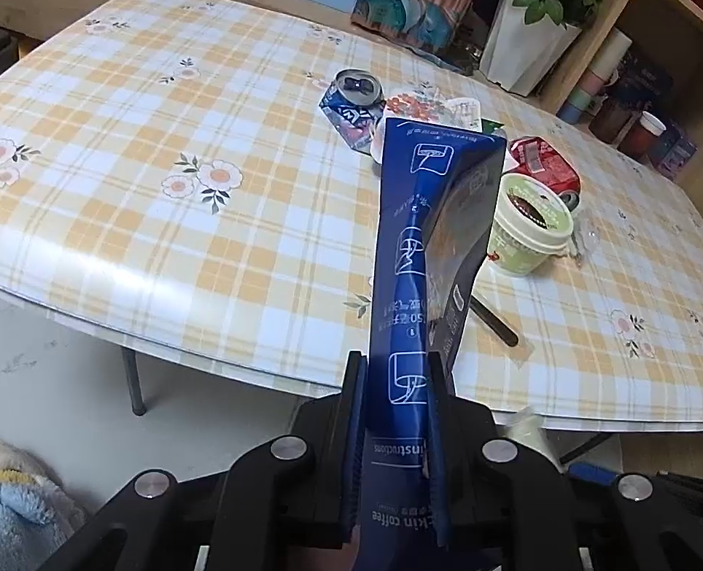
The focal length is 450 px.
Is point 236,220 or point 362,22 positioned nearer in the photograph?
point 236,220

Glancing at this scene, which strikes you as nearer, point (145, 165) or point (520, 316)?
point (145, 165)

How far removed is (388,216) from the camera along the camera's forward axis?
0.455 ft

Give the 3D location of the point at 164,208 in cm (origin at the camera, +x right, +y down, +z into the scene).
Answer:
(-14.4, -5.6, 31.8)

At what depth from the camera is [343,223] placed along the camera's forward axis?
370 millimetres

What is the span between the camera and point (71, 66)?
38.4 cm

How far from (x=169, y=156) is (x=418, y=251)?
0.301 metres

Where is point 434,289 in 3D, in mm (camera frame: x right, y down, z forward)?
(25, 1, 134)

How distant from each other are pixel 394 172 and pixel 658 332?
451mm

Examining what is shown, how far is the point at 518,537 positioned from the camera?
0.057 m

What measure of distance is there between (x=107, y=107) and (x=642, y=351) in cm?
59.7

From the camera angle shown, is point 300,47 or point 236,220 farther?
point 300,47

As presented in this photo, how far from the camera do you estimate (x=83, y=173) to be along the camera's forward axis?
1.015ft

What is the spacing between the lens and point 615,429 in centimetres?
35.2

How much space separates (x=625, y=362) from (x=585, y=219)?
0.726 feet

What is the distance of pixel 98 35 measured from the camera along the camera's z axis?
17.27 inches

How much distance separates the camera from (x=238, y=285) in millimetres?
301

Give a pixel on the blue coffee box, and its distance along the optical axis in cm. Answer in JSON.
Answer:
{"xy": [415, 274], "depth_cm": 12.6}

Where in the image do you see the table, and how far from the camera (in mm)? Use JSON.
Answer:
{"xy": [103, 171], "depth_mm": 318}
